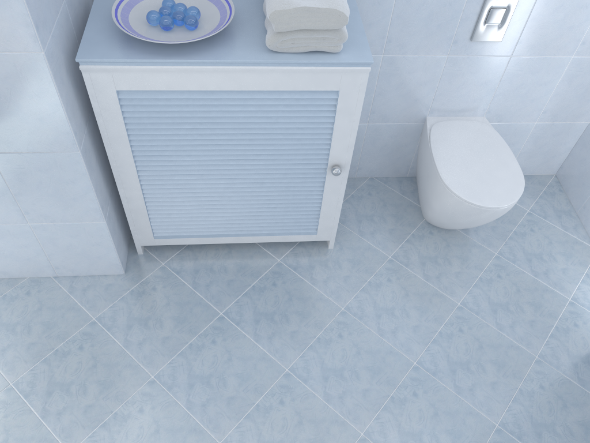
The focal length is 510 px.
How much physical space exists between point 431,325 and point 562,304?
57 cm

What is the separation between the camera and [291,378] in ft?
5.94

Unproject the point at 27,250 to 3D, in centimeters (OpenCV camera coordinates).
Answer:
(-97, 10, 186)

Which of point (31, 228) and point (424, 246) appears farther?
point (424, 246)

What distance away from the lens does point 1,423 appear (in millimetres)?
1656

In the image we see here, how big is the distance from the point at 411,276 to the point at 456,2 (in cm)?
104

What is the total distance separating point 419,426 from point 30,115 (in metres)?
1.55

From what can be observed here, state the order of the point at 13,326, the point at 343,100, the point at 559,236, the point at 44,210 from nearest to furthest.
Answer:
1. the point at 343,100
2. the point at 44,210
3. the point at 13,326
4. the point at 559,236

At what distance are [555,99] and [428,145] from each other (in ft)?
1.96

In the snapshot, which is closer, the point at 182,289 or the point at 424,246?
the point at 182,289

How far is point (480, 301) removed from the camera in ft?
6.74

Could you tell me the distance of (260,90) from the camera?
150 centimetres

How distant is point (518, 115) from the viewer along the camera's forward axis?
221 centimetres

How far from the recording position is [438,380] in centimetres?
184

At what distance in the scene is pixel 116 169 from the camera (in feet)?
5.60

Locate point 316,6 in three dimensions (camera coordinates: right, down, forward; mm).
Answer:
(55, -558, 1329)

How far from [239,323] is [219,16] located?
1.07m

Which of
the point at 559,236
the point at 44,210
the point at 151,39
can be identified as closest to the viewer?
the point at 151,39

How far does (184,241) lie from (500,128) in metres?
1.46

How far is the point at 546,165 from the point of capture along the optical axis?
2483 mm

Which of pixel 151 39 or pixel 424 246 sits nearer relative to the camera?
pixel 151 39

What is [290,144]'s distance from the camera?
1.69 meters

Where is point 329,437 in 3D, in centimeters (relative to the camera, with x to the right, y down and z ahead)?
(12, 71, 169)
